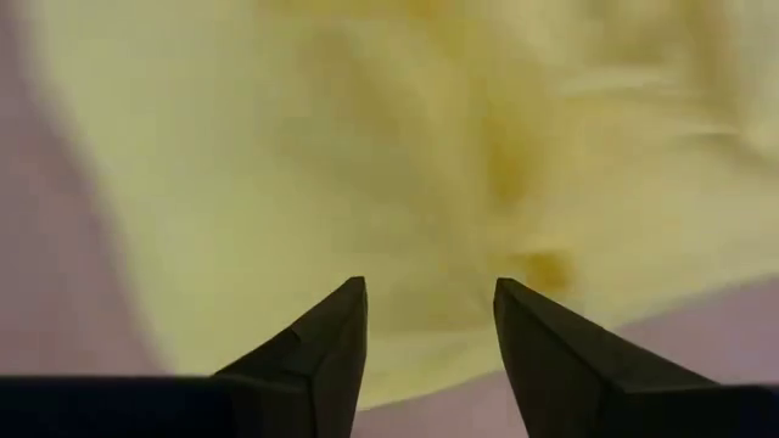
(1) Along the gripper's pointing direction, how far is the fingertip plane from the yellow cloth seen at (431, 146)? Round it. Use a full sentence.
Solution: Projected onto the approach axis, the distance from the fingertips to the yellow cloth seen at (431, 146) comes to 0.08 m.
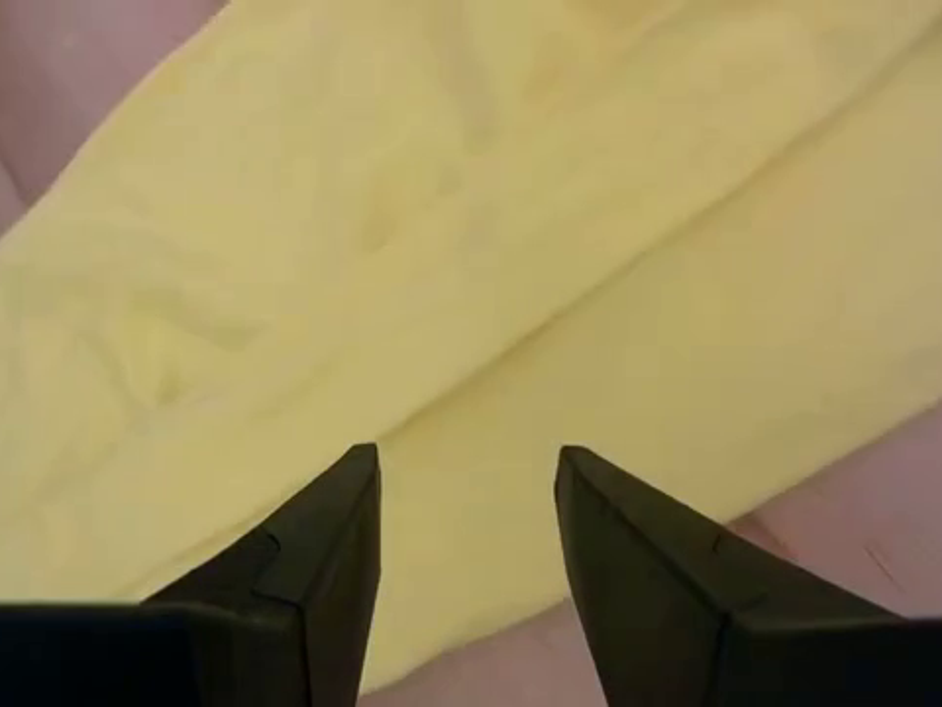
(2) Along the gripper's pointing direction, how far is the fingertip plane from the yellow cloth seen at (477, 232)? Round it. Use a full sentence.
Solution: Projected onto the approach axis, the distance from the fingertips to the yellow cloth seen at (477, 232) comes to 0.10 m.
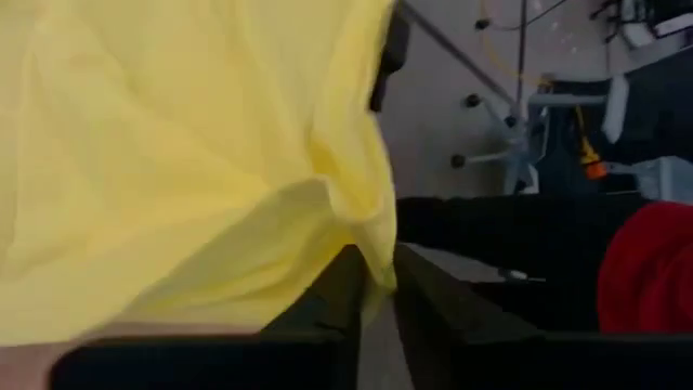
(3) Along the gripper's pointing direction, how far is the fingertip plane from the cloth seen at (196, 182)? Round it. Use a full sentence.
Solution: Projected onto the approach axis, the distance from the fingertips to the cloth seen at (196, 182) comes to 0.10 m.
